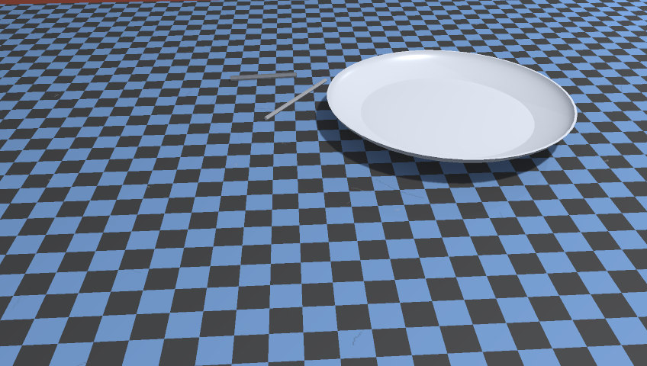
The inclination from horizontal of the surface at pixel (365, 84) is 25°.
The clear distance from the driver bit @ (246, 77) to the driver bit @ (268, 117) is 23 mm.
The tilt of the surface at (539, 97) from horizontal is 27°.
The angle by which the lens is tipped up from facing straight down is 56°.
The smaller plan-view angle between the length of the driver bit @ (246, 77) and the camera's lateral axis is 7°.
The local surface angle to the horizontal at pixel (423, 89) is 0°.
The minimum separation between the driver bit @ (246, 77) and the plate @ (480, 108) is 51 mm.
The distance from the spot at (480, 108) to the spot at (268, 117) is 158 mm.
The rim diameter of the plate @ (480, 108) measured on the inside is 172 mm.
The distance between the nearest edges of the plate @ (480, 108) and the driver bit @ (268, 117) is 27 mm.
